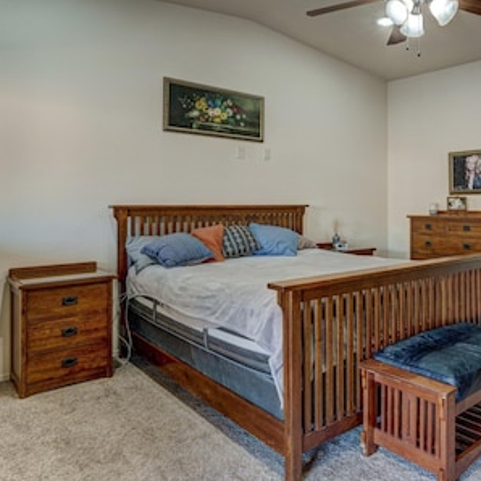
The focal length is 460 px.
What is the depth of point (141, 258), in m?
3.734
